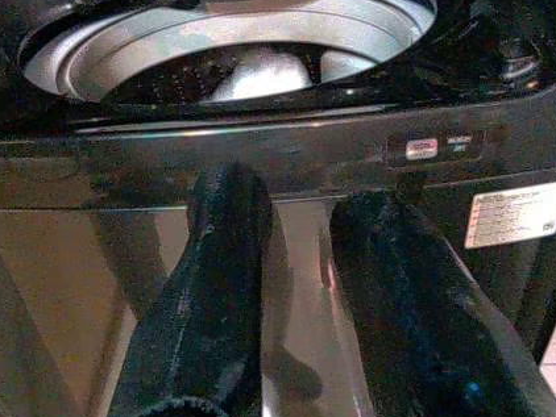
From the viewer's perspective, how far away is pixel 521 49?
0.325m

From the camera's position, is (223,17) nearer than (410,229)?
No

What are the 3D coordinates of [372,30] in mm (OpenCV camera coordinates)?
(118, -223, 658)

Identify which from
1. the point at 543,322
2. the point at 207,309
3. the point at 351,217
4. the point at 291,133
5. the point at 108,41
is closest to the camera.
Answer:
the point at 207,309

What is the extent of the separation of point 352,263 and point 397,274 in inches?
0.77

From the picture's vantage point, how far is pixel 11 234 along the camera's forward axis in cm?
36.4

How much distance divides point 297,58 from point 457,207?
1.532ft

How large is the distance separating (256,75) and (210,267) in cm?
68.2

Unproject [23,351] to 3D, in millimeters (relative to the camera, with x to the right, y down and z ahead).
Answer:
(-218, 122, 458)

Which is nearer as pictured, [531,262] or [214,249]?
[214,249]

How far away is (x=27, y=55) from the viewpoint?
1.766 feet

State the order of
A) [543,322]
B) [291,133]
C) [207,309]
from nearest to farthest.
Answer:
[207,309] → [291,133] → [543,322]

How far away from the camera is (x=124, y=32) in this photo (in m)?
0.676

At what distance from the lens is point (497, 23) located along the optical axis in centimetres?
36.3

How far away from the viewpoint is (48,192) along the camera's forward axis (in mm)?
337

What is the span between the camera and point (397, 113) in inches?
11.46

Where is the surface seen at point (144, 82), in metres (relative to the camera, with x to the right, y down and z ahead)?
(-0.186, -0.176, 0.727)

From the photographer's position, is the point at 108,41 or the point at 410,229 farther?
the point at 108,41

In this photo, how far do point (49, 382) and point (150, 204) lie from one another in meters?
0.258

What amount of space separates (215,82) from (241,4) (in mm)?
117

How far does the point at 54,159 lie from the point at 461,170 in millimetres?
243

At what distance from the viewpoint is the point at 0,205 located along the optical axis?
13.68 inches

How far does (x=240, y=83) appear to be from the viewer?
718mm
